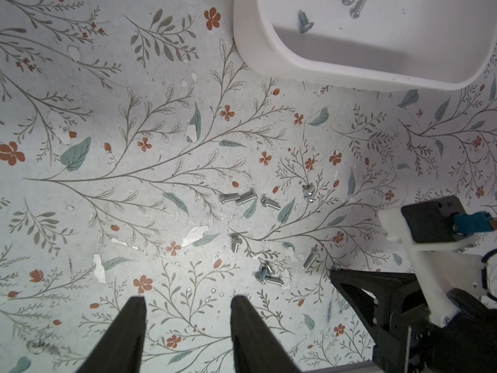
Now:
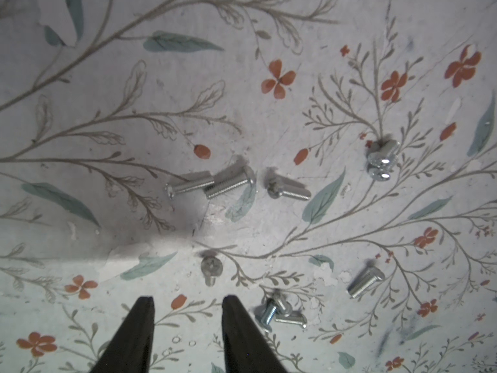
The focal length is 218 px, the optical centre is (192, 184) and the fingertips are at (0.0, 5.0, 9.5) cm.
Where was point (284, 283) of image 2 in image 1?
[270, 257]
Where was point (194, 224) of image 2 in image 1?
[229, 218]
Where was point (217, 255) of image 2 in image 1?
[238, 237]
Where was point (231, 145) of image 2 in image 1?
[247, 182]
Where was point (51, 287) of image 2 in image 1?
[160, 246]
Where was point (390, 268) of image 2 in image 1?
[324, 254]
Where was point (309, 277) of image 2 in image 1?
[283, 255]
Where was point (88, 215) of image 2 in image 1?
[185, 209]
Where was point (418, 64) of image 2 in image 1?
[318, 155]
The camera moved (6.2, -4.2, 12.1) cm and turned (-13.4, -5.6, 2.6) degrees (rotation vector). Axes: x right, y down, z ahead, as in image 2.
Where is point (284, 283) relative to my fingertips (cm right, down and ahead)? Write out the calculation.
Match in image 1: (270, 257)
Lens distortion: small
With the camera's turn undone = (270, 257) rotated by (13.4, 5.6, -2.6) degrees = (293, 201)
Parallax in y = 201 - 283 = -82 px
Pixels from centre = 201 - 184 = 17 px
Depth = (focal length * move down - pixels from centre * move ahead) / parallax = (218 * (-4.2) - 17 * 12.1) / (-82) = (-915.6 - 205.7) / (-82) = -1121.3 / (-82) = 13.7 cm
Right of the camera: about 5.8 cm
Down from the camera: about 5.8 cm
From the fingertips = (right, down, depth) - fingertips = (5.8, 5.8, 13.7) - (0.0, 5.0, 9.5) = (5.8, 0.8, 4.2) cm
Would closing now pinch that exact spot? no
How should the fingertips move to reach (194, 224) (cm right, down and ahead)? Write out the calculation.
Match in image 1: (229, 218)
Lens distortion: small
With the camera's turn undone = (229, 218) rotated by (13.4, 5.6, -2.6) degrees = (251, 165)
Parallax in y = 165 - 224 = -59 px
Pixels from centre = 165 - 184 = -19 px
Depth = (focal length * move down - pixels from centre * move ahead) / parallax = (218 * (-4.2) - (-19) * 12.1) / (-59) = (-915.6 - (-229.9)) / (-59) = -685.7 / (-59) = 11.6 cm
Right of the camera = (x - centre x) * depth / focal length = (194 - 192) * 11.6 / 218 = 0.1 cm
Down from the camera = (y - centre y) * depth / focal length = (224 - 184) * 11.6 / 218 = 2.1 cm
From the fingertips = (right, down, depth) - fingertips = (0.1, 2.1, 11.6) - (0.0, 5.0, 9.5) = (0.1, -2.9, 2.1) cm
Would closing now pinch that exact spot? no
